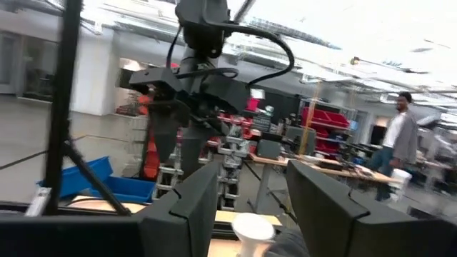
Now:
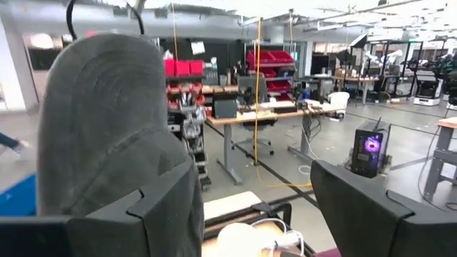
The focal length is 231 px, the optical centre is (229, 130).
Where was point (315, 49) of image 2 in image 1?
[376, 122]
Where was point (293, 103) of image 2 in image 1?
[340, 163]
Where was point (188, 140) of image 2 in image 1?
[226, 168]
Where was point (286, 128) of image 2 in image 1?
hidden
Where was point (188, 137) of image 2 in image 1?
[227, 165]
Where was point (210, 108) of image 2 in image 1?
[254, 145]
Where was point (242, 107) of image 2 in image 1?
[286, 153]
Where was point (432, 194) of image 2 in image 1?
out of view
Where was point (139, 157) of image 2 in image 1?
moved
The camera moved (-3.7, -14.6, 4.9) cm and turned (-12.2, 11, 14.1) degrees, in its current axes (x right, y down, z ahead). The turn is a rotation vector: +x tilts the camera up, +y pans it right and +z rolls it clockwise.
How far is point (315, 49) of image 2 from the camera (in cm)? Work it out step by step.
In image 1: (376, 122)
Lens distortion: small
Without the rotation = (376, 122) rotated by (12.2, -11, -14.1) degrees = (313, 46)
Disparity in y = 46 - 49 = -3 px, too small to triangulate
Depth ~ 578.9 cm
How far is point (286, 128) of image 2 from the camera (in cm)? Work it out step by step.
In image 1: hidden, so can't triangulate
Depth ~ 461.0 cm
